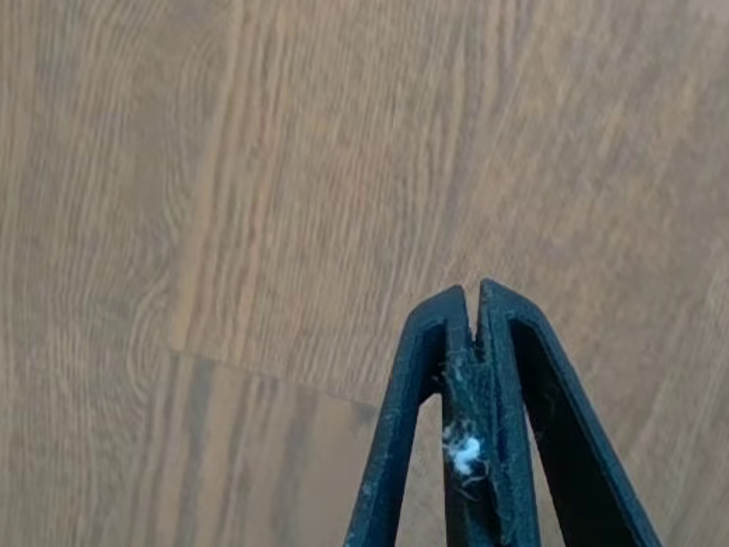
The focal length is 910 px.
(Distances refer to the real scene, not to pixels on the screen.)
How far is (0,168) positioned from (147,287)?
90 millimetres

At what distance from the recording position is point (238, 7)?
419 millimetres

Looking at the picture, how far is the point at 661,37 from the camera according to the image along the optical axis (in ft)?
1.34

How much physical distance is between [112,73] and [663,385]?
31.2 cm

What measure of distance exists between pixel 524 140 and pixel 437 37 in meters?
0.06

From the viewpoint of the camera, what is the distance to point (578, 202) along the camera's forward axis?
1.425ft

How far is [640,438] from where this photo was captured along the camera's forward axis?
1.549 ft

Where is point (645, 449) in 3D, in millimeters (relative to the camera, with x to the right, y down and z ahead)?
(151, 95, 473)

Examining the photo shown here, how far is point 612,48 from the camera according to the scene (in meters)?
0.41

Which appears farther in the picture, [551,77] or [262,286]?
[262,286]

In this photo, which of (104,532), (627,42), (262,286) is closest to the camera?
(627,42)

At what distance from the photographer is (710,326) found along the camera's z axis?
1.475 feet

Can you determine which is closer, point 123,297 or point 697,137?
point 697,137

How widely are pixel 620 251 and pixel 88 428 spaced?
0.977 ft

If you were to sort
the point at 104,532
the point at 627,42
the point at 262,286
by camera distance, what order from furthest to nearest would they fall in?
the point at 104,532, the point at 262,286, the point at 627,42

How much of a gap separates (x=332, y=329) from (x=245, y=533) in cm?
13.8

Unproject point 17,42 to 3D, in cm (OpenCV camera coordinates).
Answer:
(-16.0, -10.5, 43.3)

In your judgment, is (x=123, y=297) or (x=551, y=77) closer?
(x=551, y=77)

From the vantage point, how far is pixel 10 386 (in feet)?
1.61

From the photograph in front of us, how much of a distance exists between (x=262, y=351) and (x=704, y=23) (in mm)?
262

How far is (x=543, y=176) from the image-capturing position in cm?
43.2

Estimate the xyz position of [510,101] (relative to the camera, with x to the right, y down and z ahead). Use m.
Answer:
(0.067, -0.078, 0.422)

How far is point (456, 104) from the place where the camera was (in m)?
0.42
